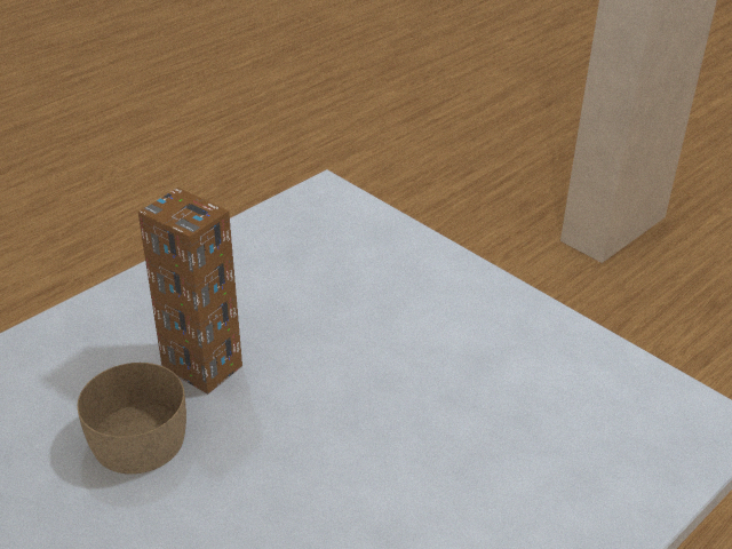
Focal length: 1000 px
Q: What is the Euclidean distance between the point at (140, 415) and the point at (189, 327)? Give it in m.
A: 0.116 m
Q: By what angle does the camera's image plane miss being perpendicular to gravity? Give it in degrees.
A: 52 degrees
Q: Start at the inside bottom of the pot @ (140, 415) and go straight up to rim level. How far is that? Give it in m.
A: 0.059 m
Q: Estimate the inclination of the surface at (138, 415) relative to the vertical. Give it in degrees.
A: 90 degrees
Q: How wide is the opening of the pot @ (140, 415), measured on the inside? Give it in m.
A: 0.108 m
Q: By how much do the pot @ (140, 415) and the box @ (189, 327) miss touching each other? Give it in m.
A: 0.040 m
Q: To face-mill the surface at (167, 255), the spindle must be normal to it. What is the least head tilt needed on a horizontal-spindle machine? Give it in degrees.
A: 0 degrees
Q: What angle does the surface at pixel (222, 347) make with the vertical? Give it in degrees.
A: 0 degrees
